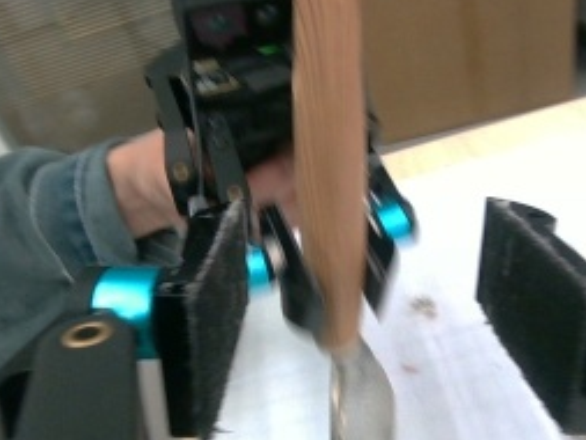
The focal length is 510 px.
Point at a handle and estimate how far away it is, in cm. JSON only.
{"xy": [327, 77], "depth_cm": 11.7}
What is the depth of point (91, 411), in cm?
5.3
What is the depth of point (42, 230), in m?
0.299
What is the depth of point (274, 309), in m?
0.409
